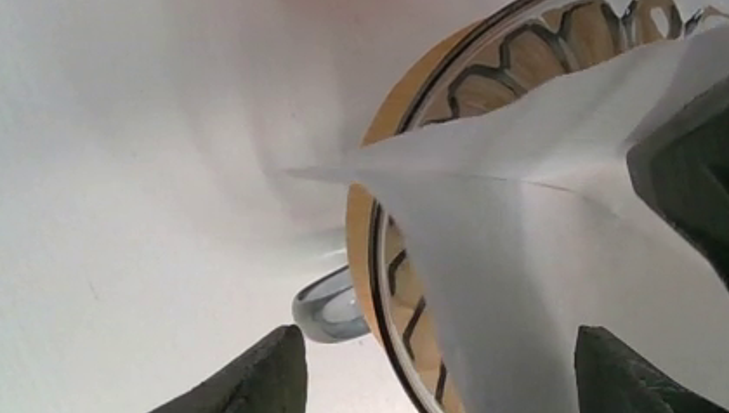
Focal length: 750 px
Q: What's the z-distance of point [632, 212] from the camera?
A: The scene depth at point [632, 212] is 15.1 cm.
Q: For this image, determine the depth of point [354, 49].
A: The distance from the camera to point [354, 49] is 30.4 cm.
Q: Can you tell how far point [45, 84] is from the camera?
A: In camera coordinates, point [45, 84] has a depth of 30.4 cm.
